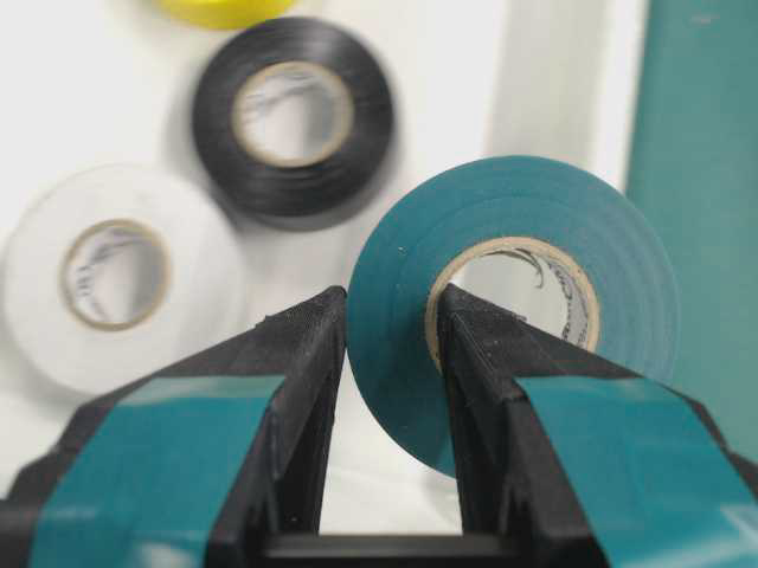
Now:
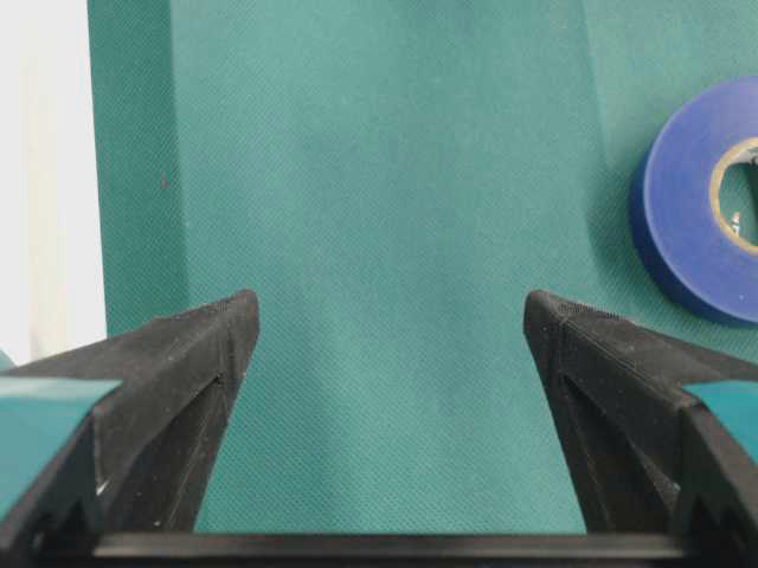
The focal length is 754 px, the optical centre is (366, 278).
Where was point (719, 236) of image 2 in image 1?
out of view
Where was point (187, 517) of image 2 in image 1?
on the gripper
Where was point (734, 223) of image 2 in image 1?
out of view
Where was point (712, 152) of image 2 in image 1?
out of view
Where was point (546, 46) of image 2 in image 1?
out of view
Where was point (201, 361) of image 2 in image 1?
on the gripper
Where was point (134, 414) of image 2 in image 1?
on the gripper
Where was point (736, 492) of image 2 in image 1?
on the gripper
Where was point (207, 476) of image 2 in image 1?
on the gripper
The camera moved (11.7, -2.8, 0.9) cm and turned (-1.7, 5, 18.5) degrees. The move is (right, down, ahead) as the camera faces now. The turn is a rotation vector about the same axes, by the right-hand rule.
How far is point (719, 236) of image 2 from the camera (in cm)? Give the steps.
Match in image 1: out of view, so can't triangulate
Estimated depth ≈ 21.8 cm
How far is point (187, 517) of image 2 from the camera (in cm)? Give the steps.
Match in image 1: it moves with the camera, so can't triangulate
Estimated depth ≈ 13.1 cm
